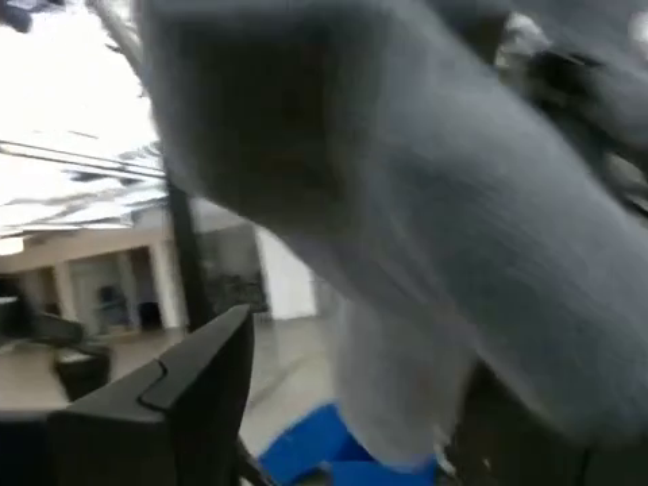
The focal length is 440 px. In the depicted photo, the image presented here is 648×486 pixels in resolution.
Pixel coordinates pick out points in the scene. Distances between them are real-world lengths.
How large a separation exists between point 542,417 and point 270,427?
360.9 cm

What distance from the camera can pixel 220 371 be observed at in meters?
0.07

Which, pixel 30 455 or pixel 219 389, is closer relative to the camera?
pixel 30 455

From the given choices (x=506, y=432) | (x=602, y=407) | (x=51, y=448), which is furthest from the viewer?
(x=506, y=432)

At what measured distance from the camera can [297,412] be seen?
11.722ft

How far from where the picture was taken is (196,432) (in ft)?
0.21

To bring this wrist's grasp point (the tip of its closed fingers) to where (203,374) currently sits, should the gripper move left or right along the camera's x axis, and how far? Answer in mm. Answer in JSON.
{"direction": "left", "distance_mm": 25}

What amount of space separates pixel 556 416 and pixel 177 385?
5.7 cm

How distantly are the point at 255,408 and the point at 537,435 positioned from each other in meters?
4.03

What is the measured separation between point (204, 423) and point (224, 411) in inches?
0.41

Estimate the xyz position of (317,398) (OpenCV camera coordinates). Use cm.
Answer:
(-5.9, 136.7, 380.2)

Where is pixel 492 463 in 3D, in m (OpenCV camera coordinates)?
(0.032, 0.043, 0.085)

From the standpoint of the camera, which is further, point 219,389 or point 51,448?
point 219,389

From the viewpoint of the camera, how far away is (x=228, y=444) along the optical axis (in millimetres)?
82

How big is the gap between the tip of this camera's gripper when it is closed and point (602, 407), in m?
0.06

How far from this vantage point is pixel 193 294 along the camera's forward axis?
68.7cm

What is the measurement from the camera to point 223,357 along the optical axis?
7.7cm

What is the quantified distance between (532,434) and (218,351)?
54 millimetres

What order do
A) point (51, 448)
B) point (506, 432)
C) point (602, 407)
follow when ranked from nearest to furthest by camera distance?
point (51, 448)
point (602, 407)
point (506, 432)

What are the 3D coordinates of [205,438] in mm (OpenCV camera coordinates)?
(-19, 31, 69)

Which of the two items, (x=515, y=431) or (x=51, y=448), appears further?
(x=515, y=431)

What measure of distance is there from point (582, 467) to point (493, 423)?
23 millimetres

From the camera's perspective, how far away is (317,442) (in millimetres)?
2452

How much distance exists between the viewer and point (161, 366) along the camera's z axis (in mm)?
69

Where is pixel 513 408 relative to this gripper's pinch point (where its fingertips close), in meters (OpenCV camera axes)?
(0.027, 0.010, -0.032)

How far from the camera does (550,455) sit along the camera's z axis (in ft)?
0.22
